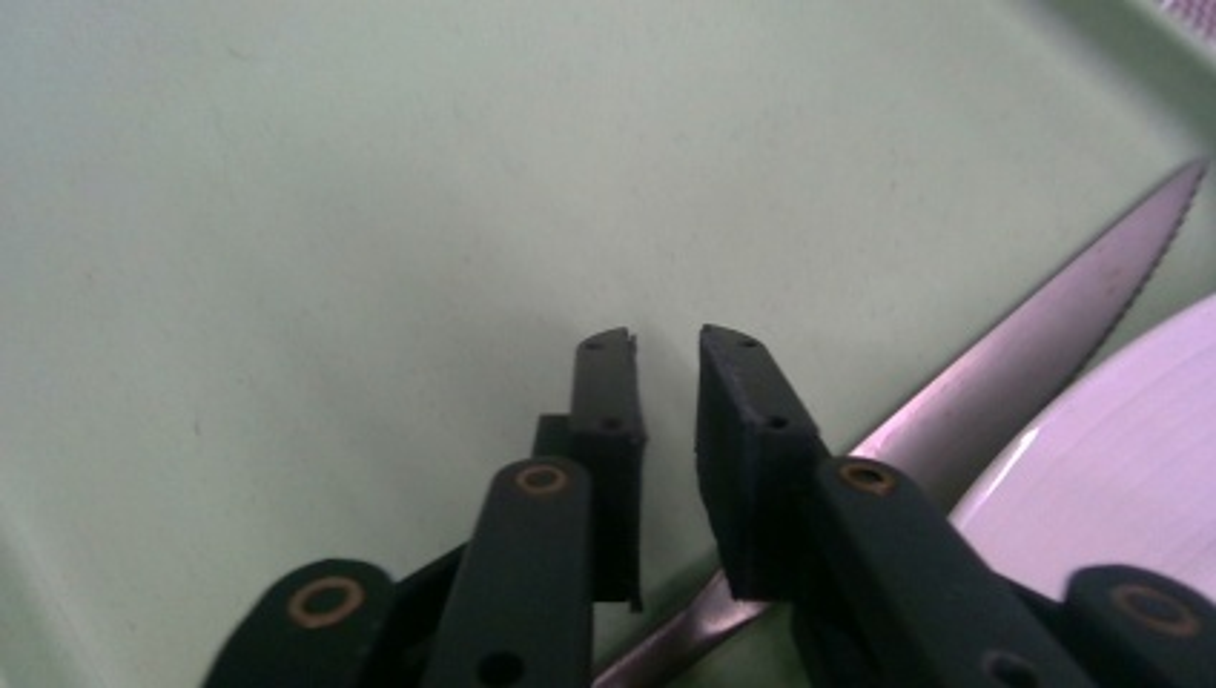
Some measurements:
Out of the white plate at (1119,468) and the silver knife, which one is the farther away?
The silver knife, by depth.
